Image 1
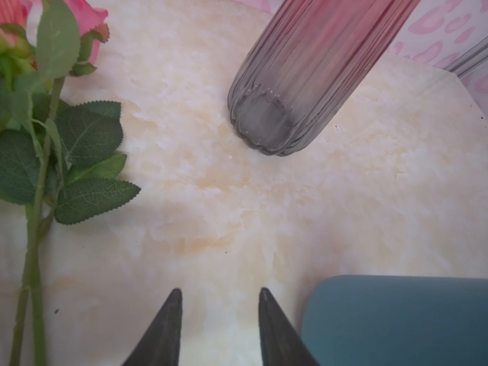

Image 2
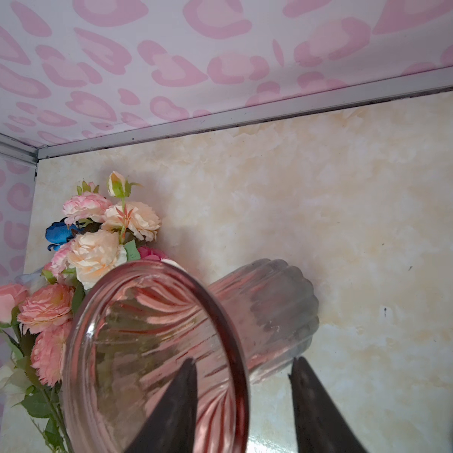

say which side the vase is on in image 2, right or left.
Left
